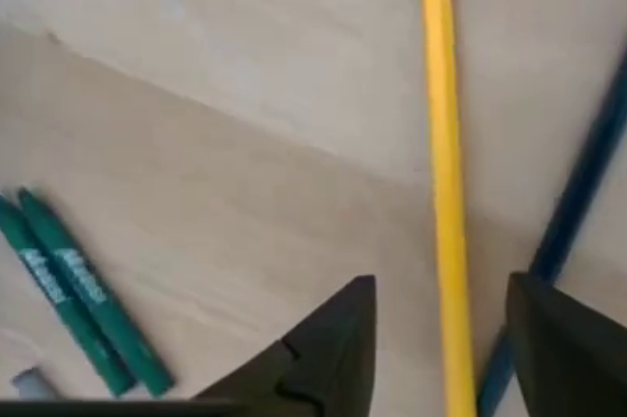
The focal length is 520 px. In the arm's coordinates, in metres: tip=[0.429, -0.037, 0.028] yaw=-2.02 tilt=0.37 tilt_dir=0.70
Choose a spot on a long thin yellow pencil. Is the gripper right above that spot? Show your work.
Long thin yellow pencil: at (447, 190)
Where the gripper would land: (462, 260)
Offset right in the picture ≈ -0.004 m
Offset up in the picture ≈ 0.018 m
Picture right, in the arm's axes = (cos(yaw), sin(yaw)) = (cos(-2.02), sin(-2.02)) = (-0.434, -0.901)
Picture up, in the arm's axes = (-sin(yaw), cos(yaw)) = (0.901, -0.434)
Move = offset right * picture right + offset up * picture up = -0.004 * (-0.434, -0.901) + 0.018 * (0.901, -0.434) = (0.018, -0.004) m
New position = tip + move = (0.429, -0.037) + (0.018, -0.004) = (0.447, -0.041) m
Distance to move = sqrt(0.018^2 + (-0.004)^2) = 0.018 m
Lined up (within 0.02 m)? 0.018 < 0.02, so yes
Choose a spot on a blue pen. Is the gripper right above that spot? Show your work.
Blue pen: at (603, 140)
Where the gripper would land: (462, 260)
Offset right in the picture ≈ 0.032 m
Offset up in the picture ≈ 0.031 m
Picture right, in the arm's axes = (cos(yaw), sin(yaw)) = (cos(-2.02), sin(-2.02)) = (-0.434, -0.901)
Picture up, in the arm's axes = (-sin(yaw), cos(yaw)) = (0.901, -0.434)
Move = offset right * picture right + offset up * picture up = 0.032 * (-0.434, -0.901) + 0.031 * (0.901, -0.434) = (0.014, -0.042) m
New position = tip + move = (0.429, -0.037) + (0.014, -0.042) = (0.443, -0.079) m
Distance to move = sqrt(0.014^2 + (-0.042)^2) = 0.044 m
Lined up (within 0.02 m)? 0.044 >= 0.02, so no
